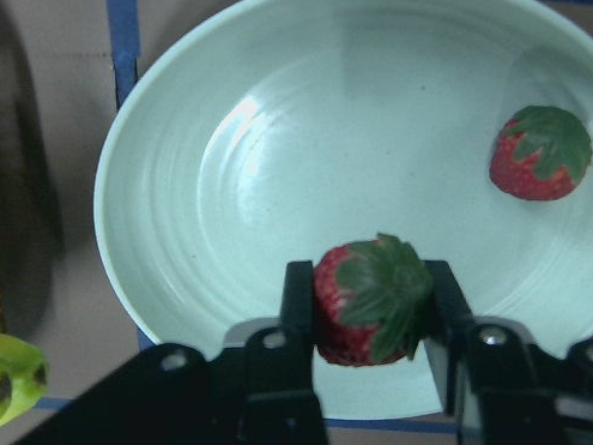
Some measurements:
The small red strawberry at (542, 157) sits 177 millimetres from the camera.
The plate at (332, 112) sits 194 millimetres from the camera.
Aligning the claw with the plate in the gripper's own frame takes 12 millimetres to the left and 45 millimetres up.
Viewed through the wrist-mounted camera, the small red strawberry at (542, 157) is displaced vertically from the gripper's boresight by 33 millimetres up.
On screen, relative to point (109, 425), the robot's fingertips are higher.
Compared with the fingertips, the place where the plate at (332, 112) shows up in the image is higher.
